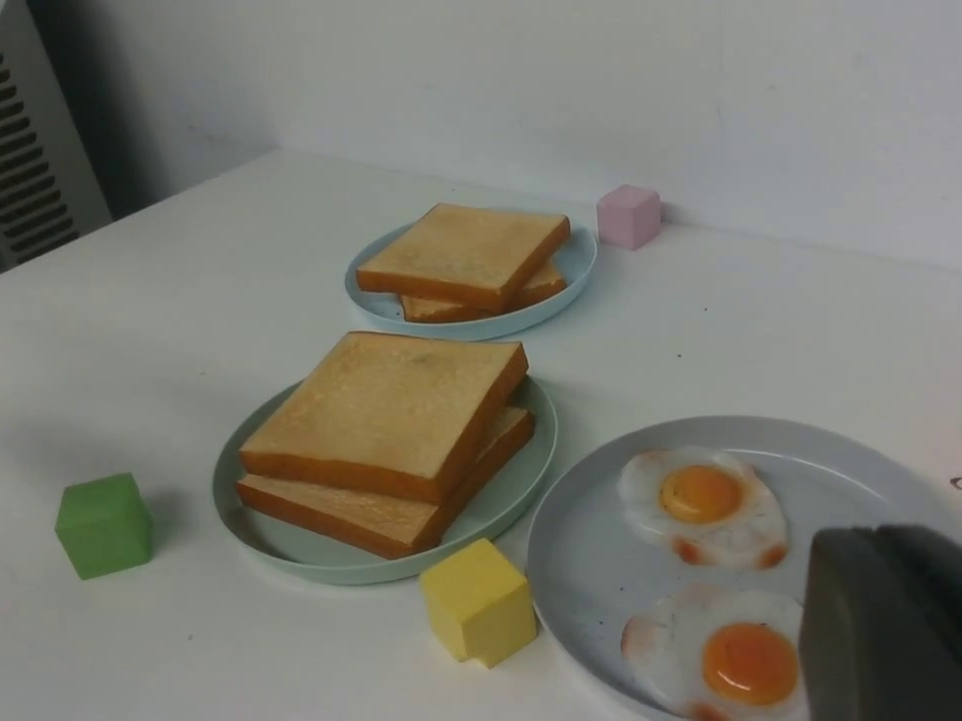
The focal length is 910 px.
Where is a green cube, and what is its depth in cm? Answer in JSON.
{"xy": [103, 523], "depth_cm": 44.8}
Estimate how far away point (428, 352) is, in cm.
51.5
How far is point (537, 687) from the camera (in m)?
0.374
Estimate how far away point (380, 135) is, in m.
0.876
